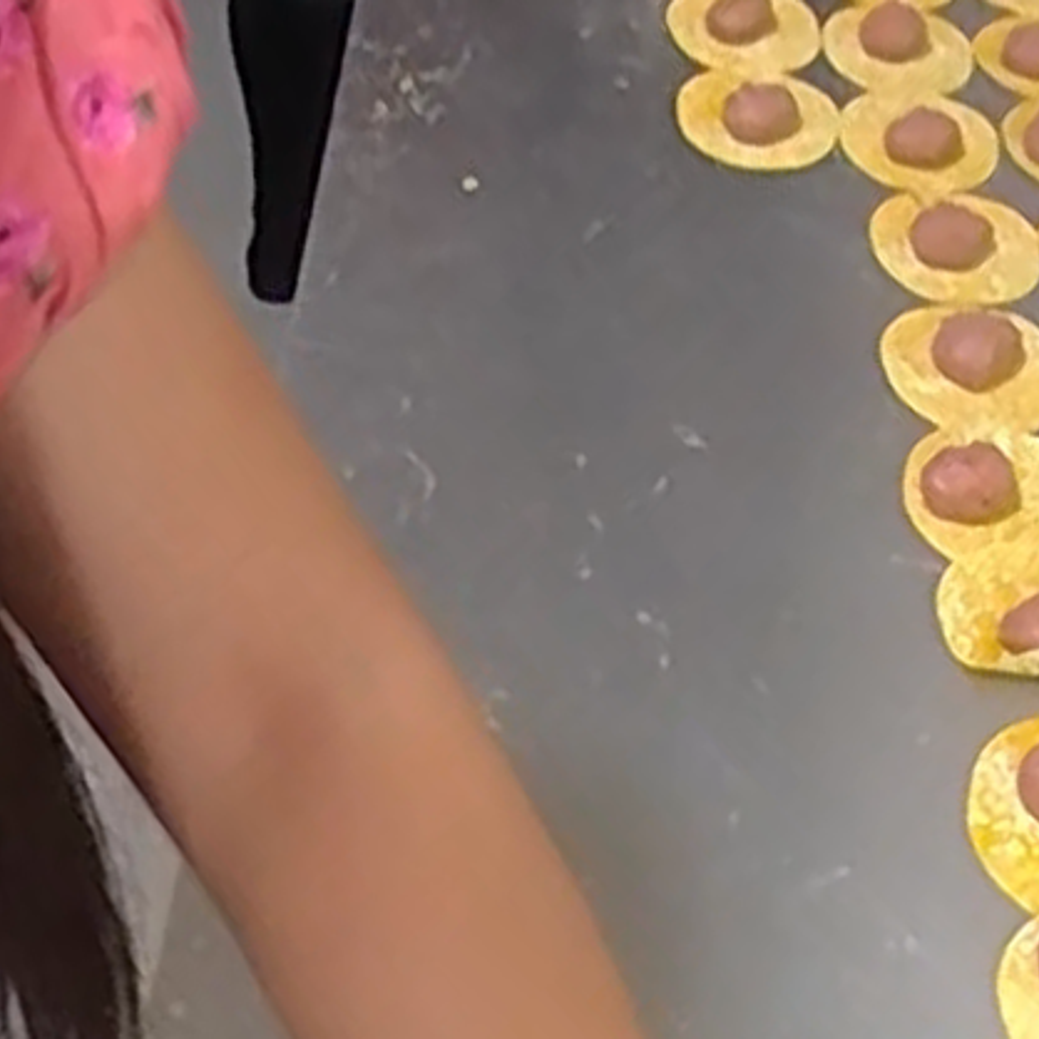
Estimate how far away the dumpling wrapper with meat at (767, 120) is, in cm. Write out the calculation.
Opposite edges: (674, 116), (838, 128)
True span ≈ 8.4 cm
Span in pixels = √((838 − 674)² + (128 − 116)²) = 164 px
Focal length ≈ 1660 px
Depth = focal length × true span / span in pixels = 1660 × 8.4 / 164 = 85.0 cm
